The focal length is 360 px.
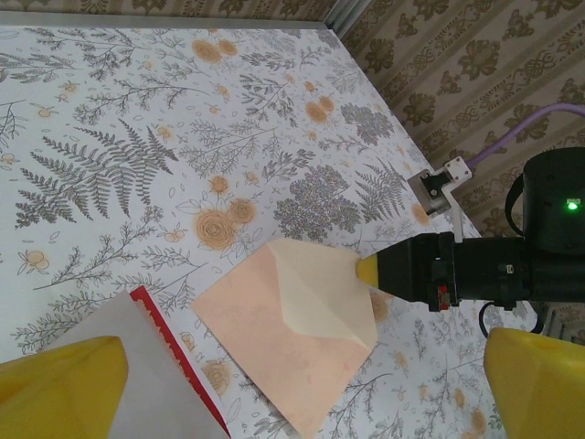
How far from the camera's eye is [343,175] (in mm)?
525

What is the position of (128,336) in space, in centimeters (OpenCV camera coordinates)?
(-11.2, 7.8, 23.7)

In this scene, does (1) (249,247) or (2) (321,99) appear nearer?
(1) (249,247)

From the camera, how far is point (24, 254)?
10.57 inches

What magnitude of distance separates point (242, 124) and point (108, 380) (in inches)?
15.94

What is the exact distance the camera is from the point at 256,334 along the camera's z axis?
1.116 ft

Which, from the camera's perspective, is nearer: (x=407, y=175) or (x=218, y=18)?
(x=218, y=18)

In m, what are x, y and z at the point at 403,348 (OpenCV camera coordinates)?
(0.133, 0.159, 0.437)

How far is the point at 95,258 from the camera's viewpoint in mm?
294

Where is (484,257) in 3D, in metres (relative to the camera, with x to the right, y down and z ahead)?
(0.161, 0.032, 0.301)

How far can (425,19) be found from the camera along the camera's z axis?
26.01 inches

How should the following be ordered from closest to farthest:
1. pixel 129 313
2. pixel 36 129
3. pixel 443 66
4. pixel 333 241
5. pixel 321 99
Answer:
1. pixel 129 313
2. pixel 36 129
3. pixel 333 241
4. pixel 321 99
5. pixel 443 66

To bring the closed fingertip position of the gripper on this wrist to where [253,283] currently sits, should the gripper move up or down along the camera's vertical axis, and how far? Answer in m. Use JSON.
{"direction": "down", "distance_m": 0.030}

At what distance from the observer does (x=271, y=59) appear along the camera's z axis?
0.556 metres

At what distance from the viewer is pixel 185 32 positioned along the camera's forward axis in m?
0.476

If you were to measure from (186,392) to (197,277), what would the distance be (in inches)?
4.75

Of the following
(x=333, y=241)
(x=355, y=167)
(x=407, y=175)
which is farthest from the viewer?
(x=407, y=175)

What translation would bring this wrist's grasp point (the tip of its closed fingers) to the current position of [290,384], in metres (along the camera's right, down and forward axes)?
(-0.007, 0.121, 0.242)

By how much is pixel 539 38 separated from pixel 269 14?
449 mm

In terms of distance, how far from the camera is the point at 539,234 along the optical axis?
261 mm

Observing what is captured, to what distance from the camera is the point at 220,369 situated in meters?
0.310

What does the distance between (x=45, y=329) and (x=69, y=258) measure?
56 mm

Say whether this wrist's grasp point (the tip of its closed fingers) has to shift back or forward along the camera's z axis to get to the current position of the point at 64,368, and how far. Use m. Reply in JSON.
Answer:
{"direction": "back", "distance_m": 0.020}

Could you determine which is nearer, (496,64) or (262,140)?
(262,140)

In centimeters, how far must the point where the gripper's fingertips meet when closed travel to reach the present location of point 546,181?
24.2

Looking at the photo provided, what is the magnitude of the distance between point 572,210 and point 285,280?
255mm

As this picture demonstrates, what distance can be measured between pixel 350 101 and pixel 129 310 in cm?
51.8
